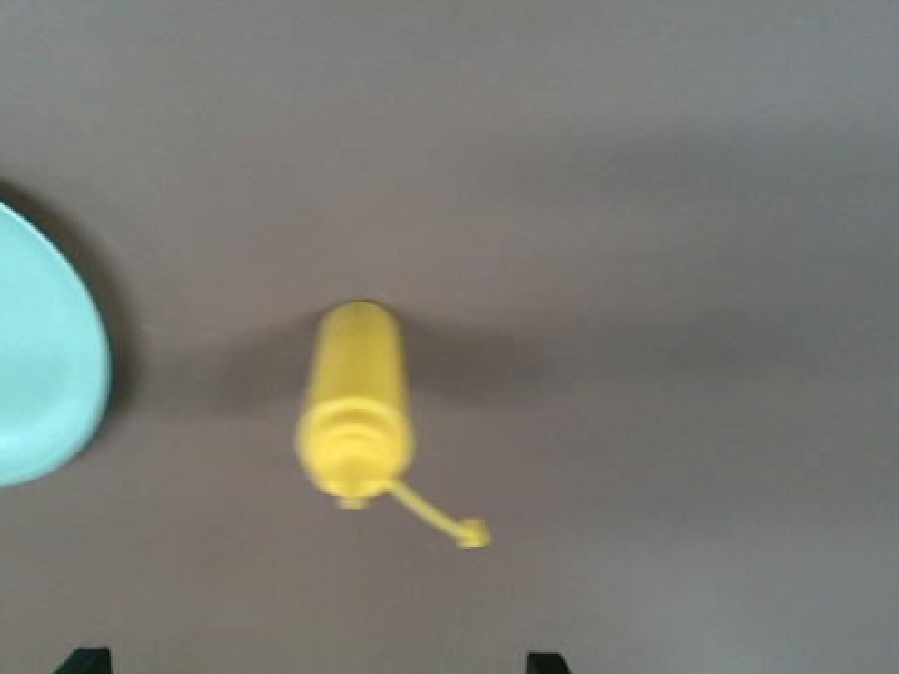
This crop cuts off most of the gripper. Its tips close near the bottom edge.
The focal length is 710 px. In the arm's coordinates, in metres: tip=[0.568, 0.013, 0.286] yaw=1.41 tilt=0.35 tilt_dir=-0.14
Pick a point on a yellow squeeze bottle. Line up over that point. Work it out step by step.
Yellow squeeze bottle: at (355, 435)
Going straight down, the gripper lands at: (345, 296)
Offset right in the picture ~ 0.006 m
Offset up in the picture ~ -0.015 m
Picture right, in the arm's axes = (cos(yaw), sin(yaw)) = (cos(1.41), sin(1.41)) = (0.160, 0.987)
Picture up, in the arm's axes = (-sin(yaw), cos(yaw)) = (-0.987, 0.160)
Move = offset right * picture right + offset up * picture up = 0.006 * (0.160, 0.987) + (-0.015) * (-0.987, 0.160) = (0.016, 0.004) m
Goal = tip + move = (0.568, 0.013) + (0.016, 0.004) = (0.584, 0.017) m
Distance to move = sqrt(0.016**2 + 0.004**2) = 0.016 m
Lined up to begin with (within 0.02 m)? 0.016 < 0.02, so yes
